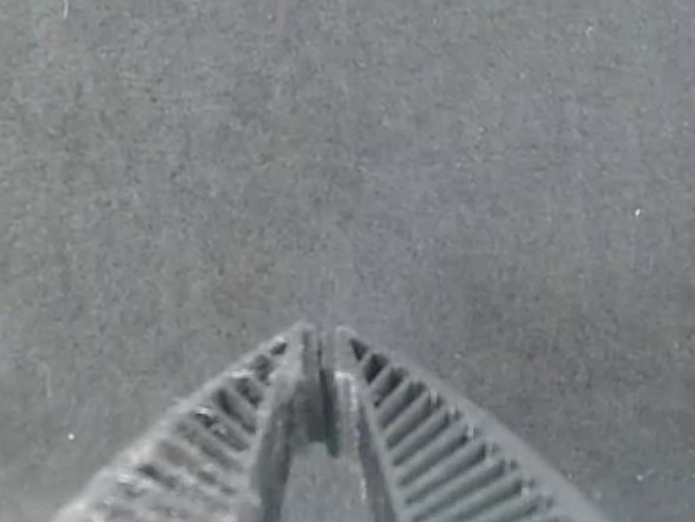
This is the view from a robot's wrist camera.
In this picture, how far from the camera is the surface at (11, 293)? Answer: 7.0 inches
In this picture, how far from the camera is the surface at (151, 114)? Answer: 7.4 inches
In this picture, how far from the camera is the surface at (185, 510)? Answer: 3.7 inches
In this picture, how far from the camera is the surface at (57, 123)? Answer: 7.4 inches
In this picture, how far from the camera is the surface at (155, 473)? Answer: 3.9 inches
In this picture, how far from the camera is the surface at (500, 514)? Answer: 3.6 inches
